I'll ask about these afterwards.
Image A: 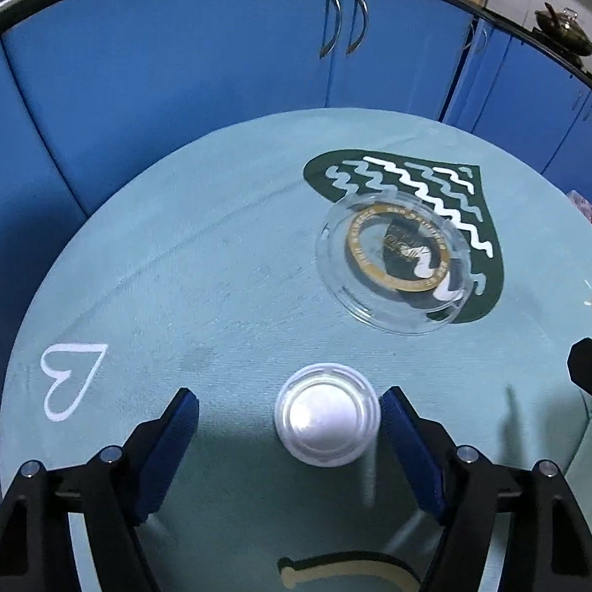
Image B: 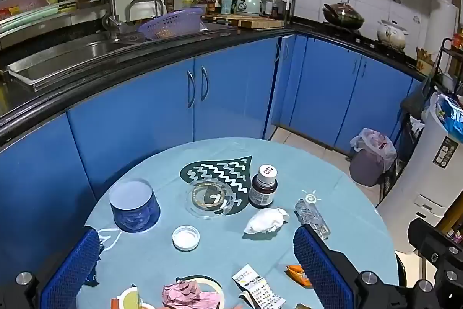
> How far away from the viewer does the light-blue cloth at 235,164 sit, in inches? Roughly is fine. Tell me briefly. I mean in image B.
19 in or so.
